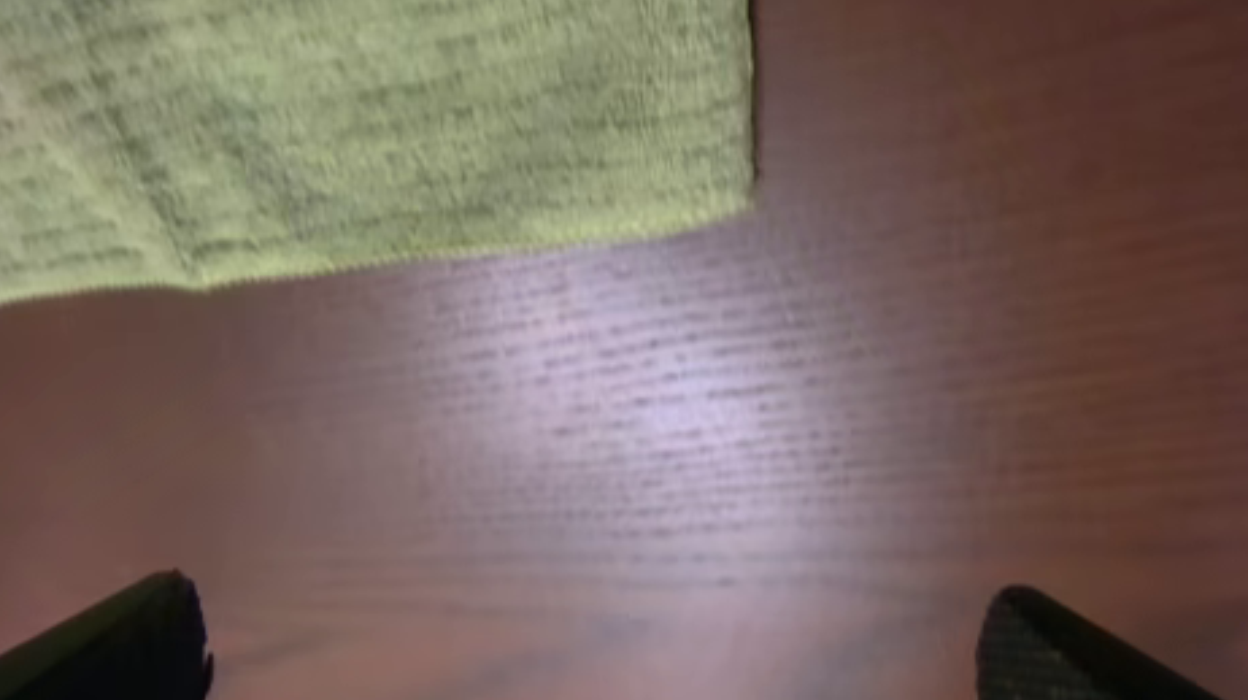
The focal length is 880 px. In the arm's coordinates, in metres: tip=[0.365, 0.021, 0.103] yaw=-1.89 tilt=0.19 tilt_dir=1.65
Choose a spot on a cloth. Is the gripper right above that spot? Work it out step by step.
Cloth: at (125, 63)
Spot straight below the gripper: (679, 238)
Error right in the picture: about -0.130 m
Error up in the picture: about 0.032 m
Picture right, in the arm's axes = (cos(yaw), sin(yaw)) = (cos(-1.89), sin(-1.89)) = (-0.314, -0.949)
Picture up, in the arm's axes = (-sin(yaw), cos(yaw)) = (0.949, -0.314)
Move = error right * picture right + error up * picture up = -0.130 * (-0.314, -0.949) + 0.032 * (0.949, -0.314) = (0.071, 0.113) m
Goal = tip + move = (0.365, 0.021) + (0.071, 0.113) = (0.436, 0.134) m
Length of the move = sqrt(0.071^2 + 0.113^2) = 0.133 m
Lined up (within 0.02 m)? 0.133 >= 0.02, so no
